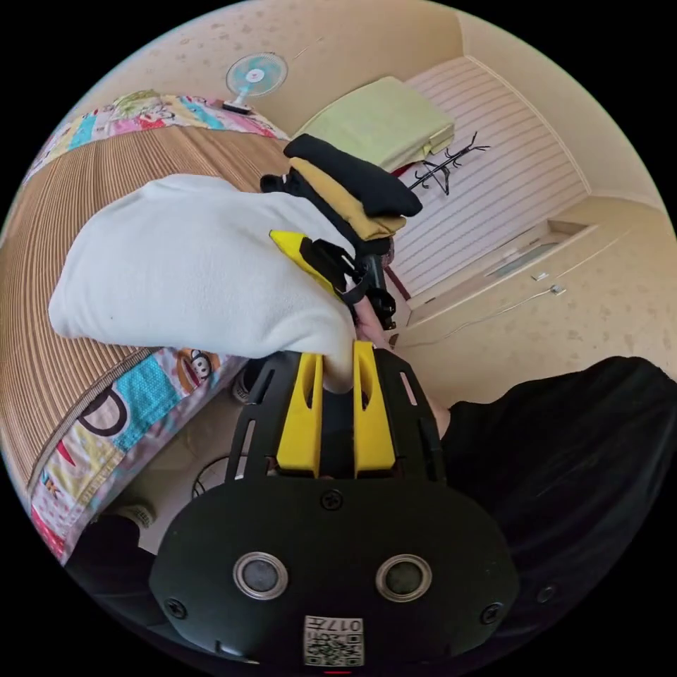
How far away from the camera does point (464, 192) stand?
1.542 m

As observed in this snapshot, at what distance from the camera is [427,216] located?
5.962 ft

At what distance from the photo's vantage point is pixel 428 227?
188.5 cm

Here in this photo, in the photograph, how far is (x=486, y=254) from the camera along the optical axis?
1851mm

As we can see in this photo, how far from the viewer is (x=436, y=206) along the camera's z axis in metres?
1.726
